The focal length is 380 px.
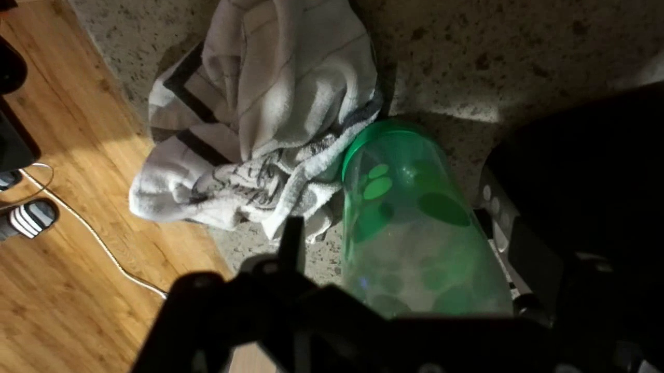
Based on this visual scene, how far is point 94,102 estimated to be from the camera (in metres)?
1.272

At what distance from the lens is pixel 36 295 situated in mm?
1823

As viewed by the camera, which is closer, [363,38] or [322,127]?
[363,38]

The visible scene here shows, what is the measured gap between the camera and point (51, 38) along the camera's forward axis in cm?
116.2

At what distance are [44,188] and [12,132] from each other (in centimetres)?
121.2

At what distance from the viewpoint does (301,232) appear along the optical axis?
143mm

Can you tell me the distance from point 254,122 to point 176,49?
0.108 m

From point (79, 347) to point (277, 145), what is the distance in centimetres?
238.9

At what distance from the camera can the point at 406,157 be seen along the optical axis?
0.812ft

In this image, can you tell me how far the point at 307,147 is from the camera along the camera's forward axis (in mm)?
290

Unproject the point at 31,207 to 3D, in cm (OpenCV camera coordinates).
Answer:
(-117.7, 8.0, 147.8)

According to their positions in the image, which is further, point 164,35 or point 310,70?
point 164,35

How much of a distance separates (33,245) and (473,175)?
194.3 centimetres

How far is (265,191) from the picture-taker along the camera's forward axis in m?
0.279

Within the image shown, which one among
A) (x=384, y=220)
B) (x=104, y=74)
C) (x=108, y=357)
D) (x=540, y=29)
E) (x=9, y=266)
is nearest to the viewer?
(x=384, y=220)

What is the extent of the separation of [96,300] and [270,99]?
2.009 metres

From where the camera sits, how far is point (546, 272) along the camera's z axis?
0.436ft

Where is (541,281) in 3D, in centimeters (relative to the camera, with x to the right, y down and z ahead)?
(7.4, 3.3, 13.6)

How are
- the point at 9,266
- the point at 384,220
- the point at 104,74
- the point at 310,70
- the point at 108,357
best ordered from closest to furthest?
the point at 384,220, the point at 310,70, the point at 104,74, the point at 9,266, the point at 108,357

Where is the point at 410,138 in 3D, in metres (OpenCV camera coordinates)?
(0.055, -0.035, 0.276)

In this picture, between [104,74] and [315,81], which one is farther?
[104,74]

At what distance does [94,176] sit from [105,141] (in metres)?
0.176

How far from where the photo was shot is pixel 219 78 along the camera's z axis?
11.45 inches
